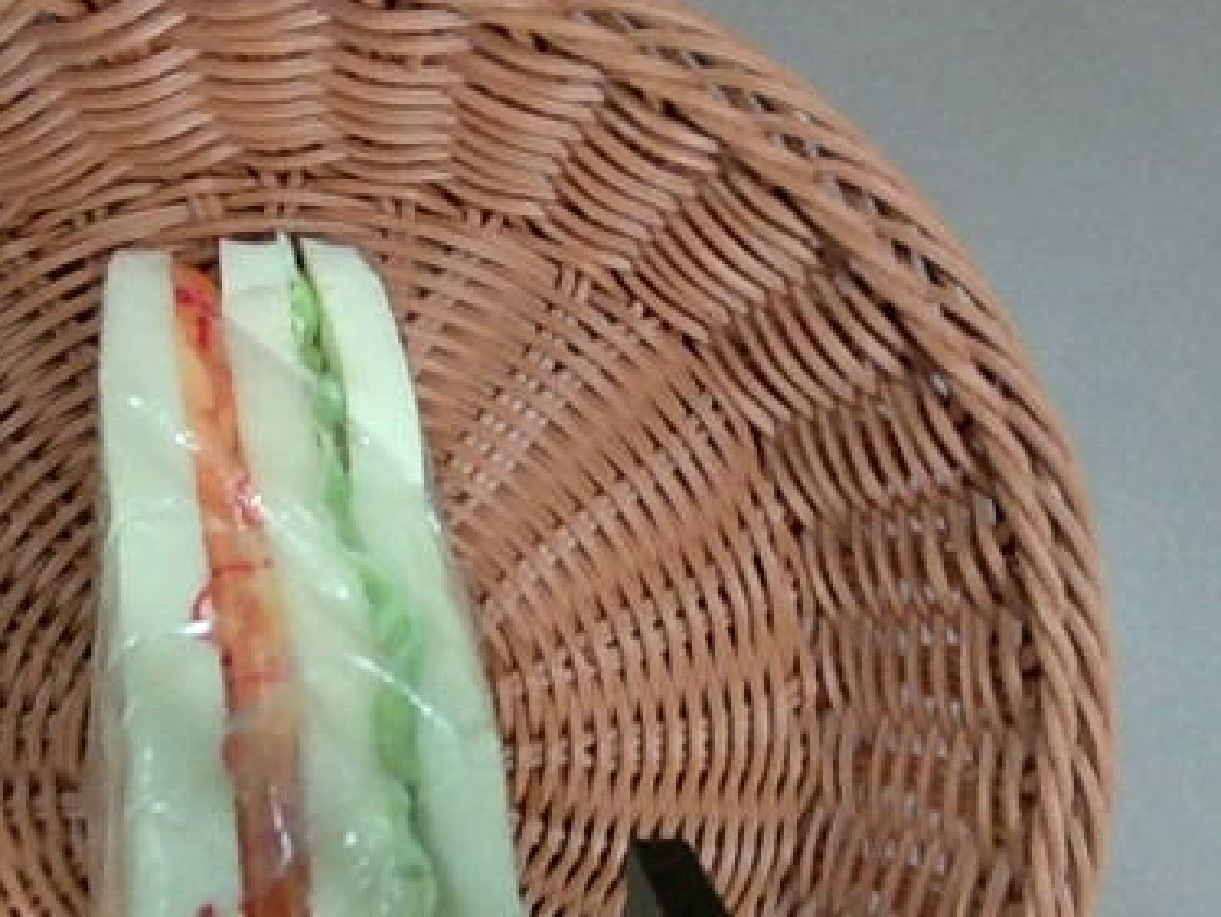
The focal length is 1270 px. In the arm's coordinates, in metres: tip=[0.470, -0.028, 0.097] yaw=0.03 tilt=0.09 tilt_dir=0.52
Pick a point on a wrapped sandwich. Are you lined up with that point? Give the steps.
Wrapped sandwich: at (298, 752)
Going straight down, the gripper lands at: (336, 842)
Error right in the picture ≈ -0.004 m
Error up in the picture ≈ 0.015 m
Picture right, in the arm's axes = (cos(yaw), sin(yaw)) = (cos(0.03), sin(0.03)) = (1.000, 0.030)
Picture up, in the arm's axes = (-sin(yaw), cos(yaw)) = (-0.030, 1.000)
Move = error right × picture right + error up × picture up = -0.004 × (1.000, 0.030) + 0.015 × (-0.030, 1.000) = (-0.004, 0.015) m
Goal = tip + move = (0.470, -0.028) + (-0.004, 0.015) = (0.466, -0.013) m
Distance to move = √((-0.004)² + 0.015²) = 0.016 m
Lined up (within 0.02 m)? 0.016 < 0.02, so yes
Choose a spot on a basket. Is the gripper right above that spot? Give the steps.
Basket: at (749, 487)
Going straight down, the gripper lands at: (336, 842)
Error right in the picture ≈ 0.083 m
Error up in the picture ≈ 0.031 m
Picture right, in the arm's axes = (cos(yaw), sin(yaw)) = (cos(0.03), sin(0.03)) = (1.000, 0.030)
Picture up, in the arm's axes = (-sin(yaw), cos(yaw)) = (-0.030, 1.000)
Move = error right × picture right + error up × picture up = 0.083 × (1.000, 0.030) + 0.031 × (-0.030, 1.000) = (0.082, 0.033) m
Goal = tip + move = (0.470, -0.028) + (0.082, 0.033) = (0.552, 0.005) m
Distance to move = √(0.082² + 0.033²) = 0.088 m
Lined up (within 0.02 m)? 0.088 ≥ 0.02, so no
